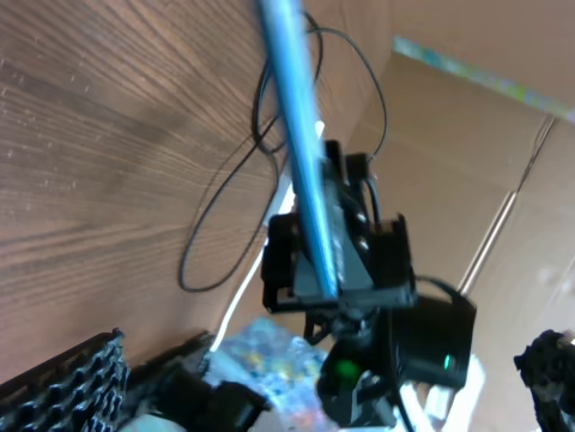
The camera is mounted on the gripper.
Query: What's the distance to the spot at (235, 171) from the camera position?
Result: 20 inches.
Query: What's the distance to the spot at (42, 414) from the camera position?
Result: 3 inches.
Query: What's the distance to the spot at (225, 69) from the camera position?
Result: 15 inches.
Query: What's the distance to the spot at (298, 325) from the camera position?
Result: 43 inches.
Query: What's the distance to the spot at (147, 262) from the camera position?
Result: 17 inches.
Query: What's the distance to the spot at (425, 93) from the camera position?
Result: 39 inches.
